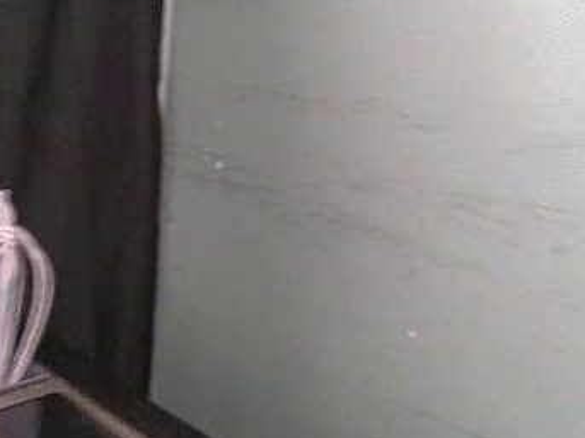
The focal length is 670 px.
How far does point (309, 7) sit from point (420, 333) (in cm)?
40.4

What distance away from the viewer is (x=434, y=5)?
28.71 inches

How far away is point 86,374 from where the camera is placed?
69.6 cm

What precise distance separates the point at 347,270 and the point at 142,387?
43.4cm

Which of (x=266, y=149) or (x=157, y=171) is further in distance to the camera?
(x=157, y=171)

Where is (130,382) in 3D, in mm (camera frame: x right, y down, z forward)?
(-257, 260, 1037)

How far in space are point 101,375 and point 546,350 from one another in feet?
1.504

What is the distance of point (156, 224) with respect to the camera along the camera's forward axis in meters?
0.998

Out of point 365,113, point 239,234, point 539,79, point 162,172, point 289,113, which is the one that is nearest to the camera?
point 539,79

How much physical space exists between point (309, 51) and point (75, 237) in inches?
17.43

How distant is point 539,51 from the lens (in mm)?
676

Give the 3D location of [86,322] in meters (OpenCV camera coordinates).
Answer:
(-0.323, 0.163, 1.017)

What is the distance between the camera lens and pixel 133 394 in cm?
66.1

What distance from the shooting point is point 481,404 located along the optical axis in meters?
0.750

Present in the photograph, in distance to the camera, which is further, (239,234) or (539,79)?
(239,234)

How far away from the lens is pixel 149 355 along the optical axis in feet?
3.444

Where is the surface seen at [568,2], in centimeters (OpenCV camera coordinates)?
(25.1, -19.9, 65.7)

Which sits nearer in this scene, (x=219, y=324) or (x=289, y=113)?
(x=289, y=113)

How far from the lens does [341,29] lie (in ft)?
2.609

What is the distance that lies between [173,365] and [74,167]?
34.2 cm

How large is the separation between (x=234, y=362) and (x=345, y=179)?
322 mm

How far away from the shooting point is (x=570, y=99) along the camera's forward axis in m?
0.666

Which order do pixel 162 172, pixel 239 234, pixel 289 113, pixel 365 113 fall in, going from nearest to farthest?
1. pixel 365 113
2. pixel 289 113
3. pixel 239 234
4. pixel 162 172
